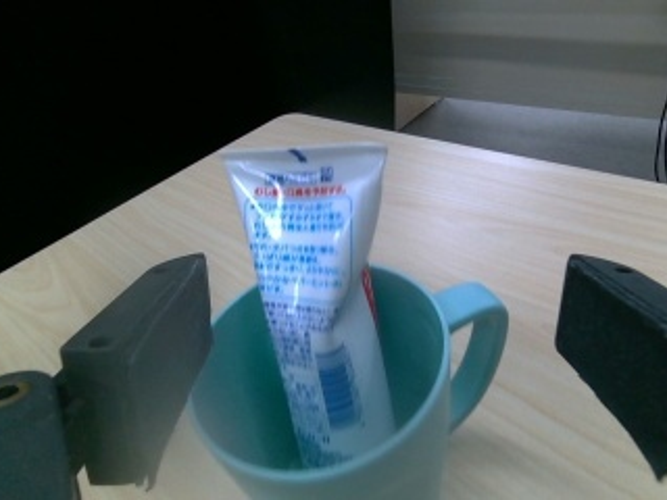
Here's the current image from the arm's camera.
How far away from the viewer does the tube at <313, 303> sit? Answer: The camera sees the tube at <313, 303> at a depth of 5.5in.
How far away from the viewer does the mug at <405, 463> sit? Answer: The camera sees the mug at <405, 463> at a depth of 4.9in.
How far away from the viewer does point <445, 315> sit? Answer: The camera sees point <445, 315> at a depth of 6.3in.
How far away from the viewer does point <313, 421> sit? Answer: The camera sees point <313, 421> at a depth of 5.8in.
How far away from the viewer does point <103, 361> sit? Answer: The camera sees point <103, 361> at a depth of 2.5in.
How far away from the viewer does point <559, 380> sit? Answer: The camera sees point <559, 380> at a depth of 9.1in.
